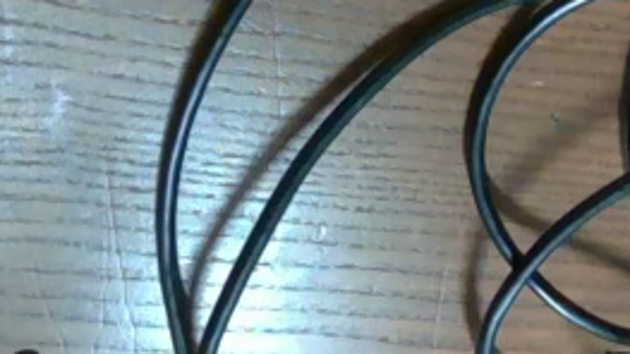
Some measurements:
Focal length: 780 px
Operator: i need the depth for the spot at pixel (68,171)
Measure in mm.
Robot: 176 mm.
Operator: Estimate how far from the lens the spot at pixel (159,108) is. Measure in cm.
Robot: 17.2 cm.
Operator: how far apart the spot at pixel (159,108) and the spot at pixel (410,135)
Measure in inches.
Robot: 2.4 in.
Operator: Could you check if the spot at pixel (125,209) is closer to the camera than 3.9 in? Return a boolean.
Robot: False
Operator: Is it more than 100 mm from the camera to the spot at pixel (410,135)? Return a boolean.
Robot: True
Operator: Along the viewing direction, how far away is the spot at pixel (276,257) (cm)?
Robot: 19.9 cm.
